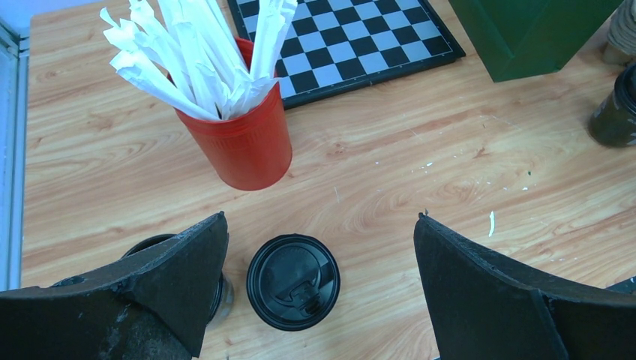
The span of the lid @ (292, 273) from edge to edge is 9 cm.
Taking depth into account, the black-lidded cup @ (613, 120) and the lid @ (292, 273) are 43 cm apart.
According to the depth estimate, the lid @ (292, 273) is 33 cm from the camera.
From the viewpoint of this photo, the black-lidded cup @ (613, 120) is 40 cm away.
